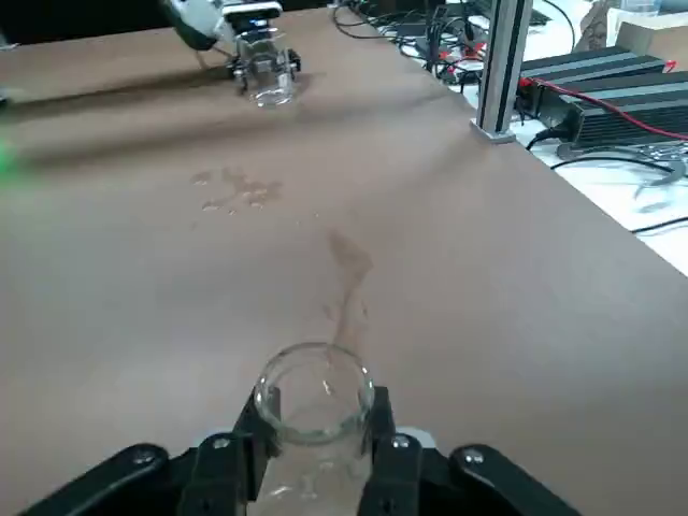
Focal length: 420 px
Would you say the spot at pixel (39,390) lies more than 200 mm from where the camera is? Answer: yep
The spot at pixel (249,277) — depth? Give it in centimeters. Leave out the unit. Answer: 43.8
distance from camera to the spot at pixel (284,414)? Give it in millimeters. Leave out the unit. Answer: 151
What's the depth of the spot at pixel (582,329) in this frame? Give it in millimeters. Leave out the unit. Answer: 359
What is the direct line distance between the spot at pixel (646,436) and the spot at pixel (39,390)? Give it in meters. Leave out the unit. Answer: 0.472
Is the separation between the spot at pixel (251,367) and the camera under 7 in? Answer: nope
